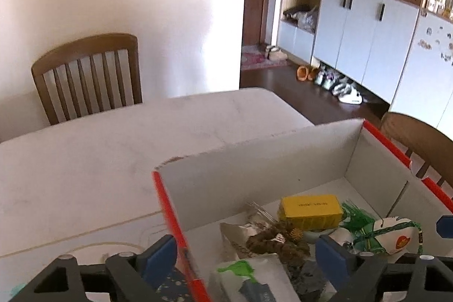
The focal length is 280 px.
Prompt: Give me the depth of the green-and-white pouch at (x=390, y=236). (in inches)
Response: 10.5 in

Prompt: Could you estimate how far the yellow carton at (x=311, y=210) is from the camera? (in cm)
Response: 30.6 cm

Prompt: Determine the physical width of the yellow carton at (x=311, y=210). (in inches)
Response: 1.7 in

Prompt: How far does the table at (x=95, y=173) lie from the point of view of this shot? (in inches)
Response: 15.4 in

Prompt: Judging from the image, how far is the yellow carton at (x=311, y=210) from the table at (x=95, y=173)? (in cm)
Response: 32.6 cm

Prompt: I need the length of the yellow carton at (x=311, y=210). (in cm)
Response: 7.6 cm

